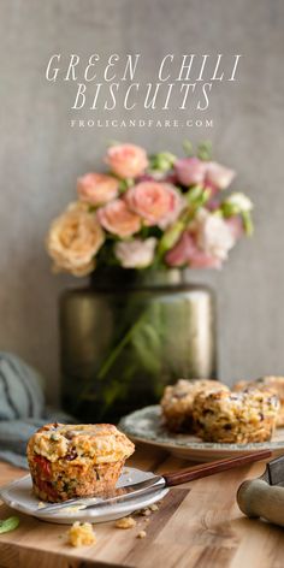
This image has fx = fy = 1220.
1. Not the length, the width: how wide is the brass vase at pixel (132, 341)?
7.2 in.
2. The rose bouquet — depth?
48.0 in.
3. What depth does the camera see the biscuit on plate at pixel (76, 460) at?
35.9 in.
